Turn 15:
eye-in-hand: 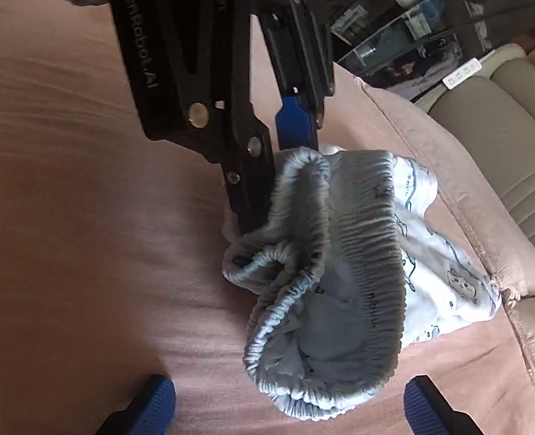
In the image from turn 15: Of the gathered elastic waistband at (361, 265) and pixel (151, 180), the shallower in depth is the gathered elastic waistband at (361, 265).
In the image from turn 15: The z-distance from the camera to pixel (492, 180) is 82.3 cm.
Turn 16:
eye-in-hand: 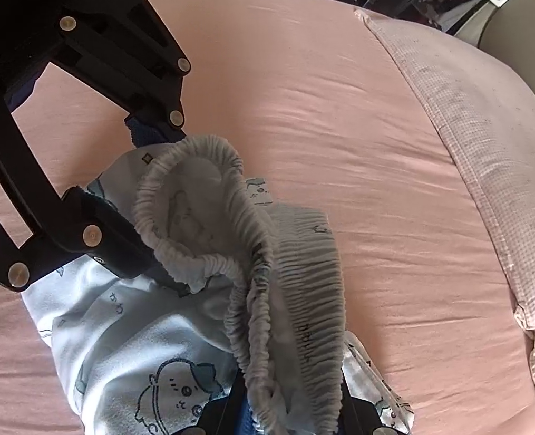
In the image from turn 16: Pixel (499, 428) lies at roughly 19.9 cm from the camera.
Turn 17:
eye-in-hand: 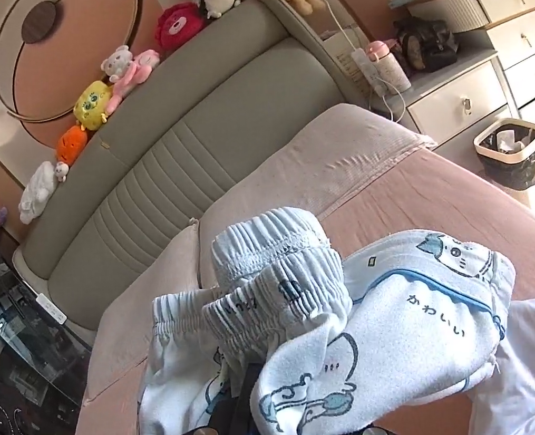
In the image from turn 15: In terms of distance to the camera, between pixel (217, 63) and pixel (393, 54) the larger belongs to pixel (393, 54).
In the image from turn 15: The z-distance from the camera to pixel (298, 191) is 10.3 cm.
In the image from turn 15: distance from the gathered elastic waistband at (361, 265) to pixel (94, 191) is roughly 9.9 cm
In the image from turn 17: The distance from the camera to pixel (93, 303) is 121.2 cm.
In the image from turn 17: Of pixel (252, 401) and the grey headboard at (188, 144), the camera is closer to pixel (252, 401).
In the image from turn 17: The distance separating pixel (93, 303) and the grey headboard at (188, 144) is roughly 76.8 cm.
